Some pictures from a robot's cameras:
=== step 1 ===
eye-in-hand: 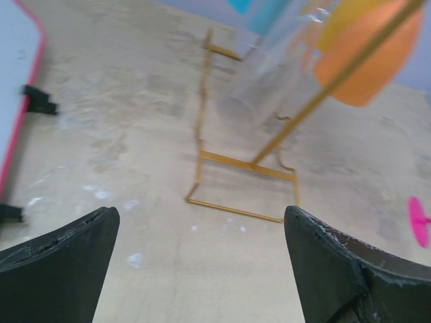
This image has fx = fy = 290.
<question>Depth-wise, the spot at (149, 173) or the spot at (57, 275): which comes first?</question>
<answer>the spot at (57, 275)</answer>
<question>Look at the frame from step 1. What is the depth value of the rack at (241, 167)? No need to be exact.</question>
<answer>around 40 cm</answer>
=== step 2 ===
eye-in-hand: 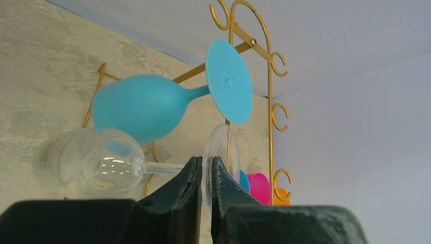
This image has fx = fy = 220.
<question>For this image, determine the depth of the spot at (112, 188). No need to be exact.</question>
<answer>around 17 cm</answer>
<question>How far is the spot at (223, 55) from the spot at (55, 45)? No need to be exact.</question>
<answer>around 38 cm</answer>
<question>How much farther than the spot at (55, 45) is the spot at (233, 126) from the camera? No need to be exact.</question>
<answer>around 33 cm</answer>
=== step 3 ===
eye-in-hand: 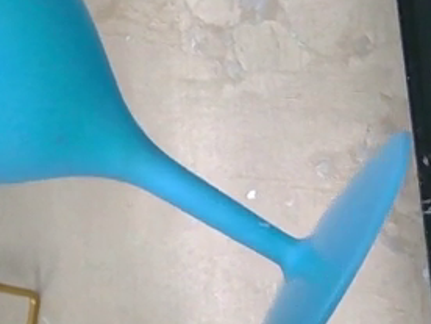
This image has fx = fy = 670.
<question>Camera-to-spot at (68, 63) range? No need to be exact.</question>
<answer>around 15 cm</answer>
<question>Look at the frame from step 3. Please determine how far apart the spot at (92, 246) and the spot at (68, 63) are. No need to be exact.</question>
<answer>around 30 cm</answer>
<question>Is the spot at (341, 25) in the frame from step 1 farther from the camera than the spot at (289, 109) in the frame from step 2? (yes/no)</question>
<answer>no</answer>
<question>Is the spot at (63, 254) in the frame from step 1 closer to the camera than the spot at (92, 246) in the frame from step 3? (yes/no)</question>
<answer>yes</answer>
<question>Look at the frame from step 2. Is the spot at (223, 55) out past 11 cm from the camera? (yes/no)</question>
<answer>yes</answer>
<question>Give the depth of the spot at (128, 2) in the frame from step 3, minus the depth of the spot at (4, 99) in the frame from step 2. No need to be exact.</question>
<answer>14 cm</answer>
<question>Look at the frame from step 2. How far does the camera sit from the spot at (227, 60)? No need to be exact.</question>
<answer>around 19 cm</answer>
